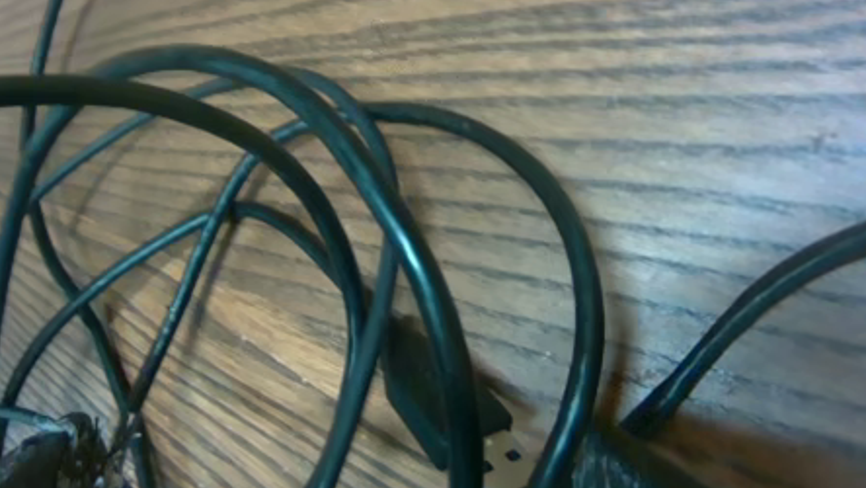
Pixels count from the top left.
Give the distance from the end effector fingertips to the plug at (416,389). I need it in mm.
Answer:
38 millimeters
